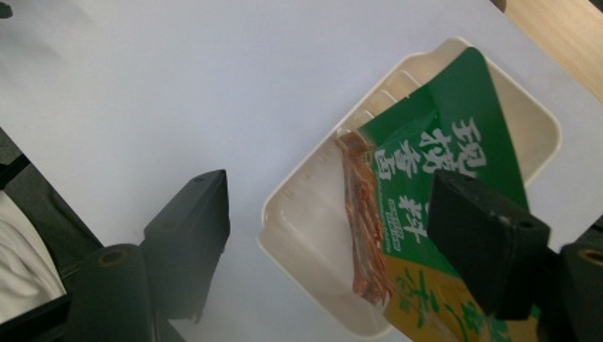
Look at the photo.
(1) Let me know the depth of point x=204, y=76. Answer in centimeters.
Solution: about 35.0 cm
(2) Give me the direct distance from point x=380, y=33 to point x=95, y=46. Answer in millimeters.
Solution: about 329 mm
